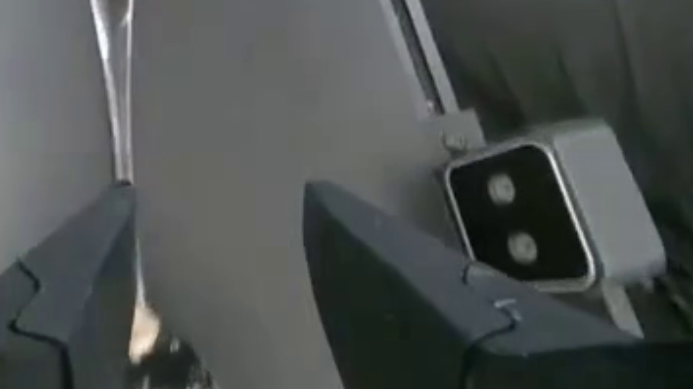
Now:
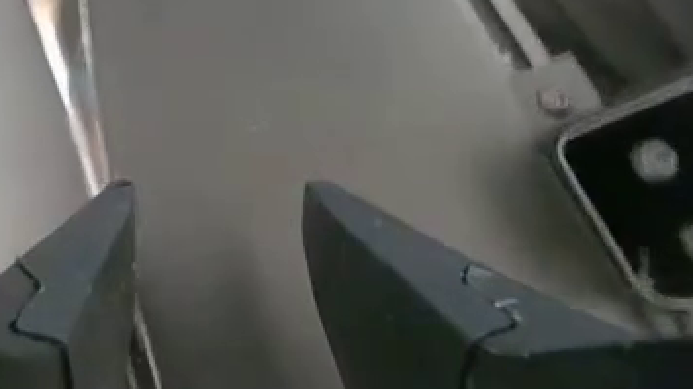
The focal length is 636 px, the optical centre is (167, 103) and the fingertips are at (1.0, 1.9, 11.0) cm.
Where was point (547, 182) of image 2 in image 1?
[435, 197]
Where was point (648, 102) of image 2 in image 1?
[504, 149]
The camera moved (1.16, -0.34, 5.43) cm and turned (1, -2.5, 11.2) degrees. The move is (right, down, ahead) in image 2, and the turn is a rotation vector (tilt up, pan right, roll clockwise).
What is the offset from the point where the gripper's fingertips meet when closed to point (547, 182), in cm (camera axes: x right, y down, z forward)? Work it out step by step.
Same point in image 1: (435, 197)
Lens distortion: small
With the camera's turn undone = (435, 197) rotated by (-1, 2.5, -11.2) degrees = (483, 152)
Shift in x = 483 - 547 = -64 px
Pixels from centre = 483 - 167 = 316 px
Depth = (focal length * move right - pixels from centre * move ahead) / shift = (636 * 1.16 - 316 * 5.43) / (-64) = (737.76 - 1715.88) / (-64) = -978.12 / (-64) = 15.3 cm
Right of the camera = (x - centre x) * depth / focal length = (547 - 167) * 15.3 / 636 = 9.1 cm
Down from the camera = (y - centre y) * depth / focal length = (182 - 103) * 15.3 / 636 = 1.9 cm
From the fingertips = (right, down, depth) - fingertips = (9.1, 1.9, 15.3) - (1.0, 1.9, 11.0) = (8.1, 0.0, 4.3) cm
Between the fingers? no
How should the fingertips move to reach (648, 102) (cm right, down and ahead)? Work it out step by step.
Same point in image 1: (504, 149)
Lens distortion: small
With the camera's turn undone = (504, 149) rotated by (-1, 2.5, -11.2) degrees = (544, 91)
Shift in x = 544 - 648 = -104 px
Pixels from centre = 544 - 167 = 377 px
Depth = (focal length * move right - pixels from centre * move ahead) / shift = (636 * 1.16 - 377 * 5.43) / (-104) = (737.76 - 2047.11) / (-104) = -1309.35 / (-104) = 12.6 cm
Right of the camera ≈ 9.7 cm
Down from the camera ≈ 0.0 cm
From the fingertips = (right, down, depth) - fingertips = (9.7, 0.0, 12.6) - (1.0, 1.9, 11.0) = (8.7, -1.9, 1.6) cm
Between the fingers? no
